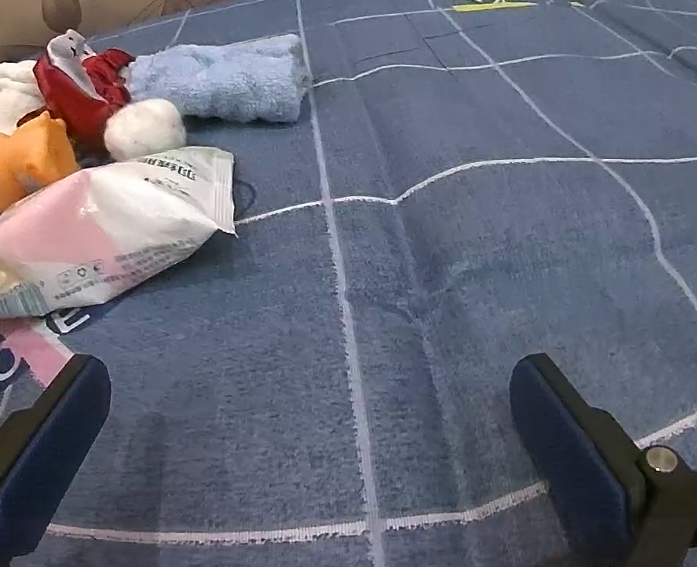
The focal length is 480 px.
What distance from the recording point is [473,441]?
0.368 ft

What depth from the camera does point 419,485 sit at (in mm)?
105

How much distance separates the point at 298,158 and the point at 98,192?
3.72 inches

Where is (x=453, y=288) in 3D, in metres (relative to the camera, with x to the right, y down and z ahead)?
(0.032, 0.002, 0.145)

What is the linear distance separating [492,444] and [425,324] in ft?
0.140

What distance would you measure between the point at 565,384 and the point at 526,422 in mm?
15

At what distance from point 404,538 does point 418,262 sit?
0.291 feet

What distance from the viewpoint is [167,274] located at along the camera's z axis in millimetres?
167

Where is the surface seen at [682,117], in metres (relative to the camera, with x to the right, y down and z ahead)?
(0.191, -0.084, 0.209)

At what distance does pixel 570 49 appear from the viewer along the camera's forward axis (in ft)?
0.912

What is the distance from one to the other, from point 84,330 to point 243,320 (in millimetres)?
60

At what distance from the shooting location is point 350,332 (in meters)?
0.137

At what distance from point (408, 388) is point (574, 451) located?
0.170ft

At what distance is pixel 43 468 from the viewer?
2.77 inches

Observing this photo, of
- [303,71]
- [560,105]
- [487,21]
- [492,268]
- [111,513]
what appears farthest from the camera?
[487,21]

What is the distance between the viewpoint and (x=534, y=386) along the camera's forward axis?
0.098 meters

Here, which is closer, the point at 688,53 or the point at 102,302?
the point at 102,302

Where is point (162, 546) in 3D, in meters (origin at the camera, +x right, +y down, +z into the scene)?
(-0.042, 0.064, 0.095)

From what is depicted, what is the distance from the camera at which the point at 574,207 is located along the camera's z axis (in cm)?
16.0

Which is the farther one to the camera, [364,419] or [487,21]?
[487,21]

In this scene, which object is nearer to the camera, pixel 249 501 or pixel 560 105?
pixel 249 501

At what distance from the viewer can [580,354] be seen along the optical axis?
0.124m

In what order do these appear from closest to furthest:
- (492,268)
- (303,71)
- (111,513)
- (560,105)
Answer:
(111,513), (492,268), (560,105), (303,71)
